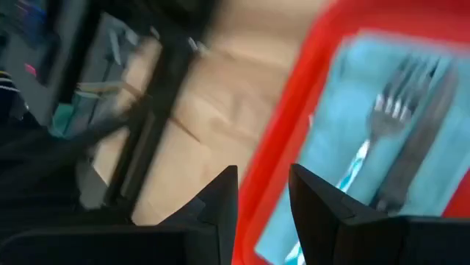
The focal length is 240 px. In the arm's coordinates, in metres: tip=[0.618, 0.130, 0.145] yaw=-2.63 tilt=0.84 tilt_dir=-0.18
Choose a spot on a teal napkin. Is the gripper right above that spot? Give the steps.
Teal napkin: pixel (369, 56)
Spot straight below the gripper: (350, 170)
Offset right in the picture ≈ 0.020 m
Offset up in the picture ≈ 0.100 m
Picture right, in the arm's axes = (cos(yaw), sin(yaw)) = (cos(-2.63), sin(-2.63)) = (-0.872, -0.490)
Picture up, in the arm's axes = (-sin(yaw), cos(yaw)) = (0.490, -0.872)
Move = offset right × picture right + offset up × picture up = 0.020 × (-0.872, -0.490) + 0.100 × (0.490, -0.872) = (0.032, -0.097) m
Goal = tip + move = (0.618, 0.130) + (0.032, -0.097) = (0.650, 0.033) m
Length of the move = √(0.032² + (-0.097)²) = 0.102 m
Lined up (within 0.02 m)? 0.102 ≥ 0.02, so no
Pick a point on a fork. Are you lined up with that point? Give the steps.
Fork: pixel (400, 98)
Spot straight below the gripper: (350, 170)
Offset right in the picture ≈ 0.040 m
Offset up in the picture ≈ 0.059 m
Picture right, in the arm's axes = (cos(yaw), sin(yaw)) = (cos(-2.63), sin(-2.63)) = (-0.872, -0.490)
Picture up, in the arm's axes = (-sin(yaw), cos(yaw)) = (0.490, -0.872)
Move = offset right × picture right + offset up × picture up = 0.040 × (-0.872, -0.490) + 0.059 × (0.490, -0.872) = (-0.006, -0.071) m
Goal = tip + move = (0.618, 0.130) + (-0.006, -0.071) = (0.612, 0.059) m
Length of the move = √((-0.006)² + (-0.071)²) = 0.071 m
Lined up (within 0.02 m)? 0.071 ≥ 0.02, so no
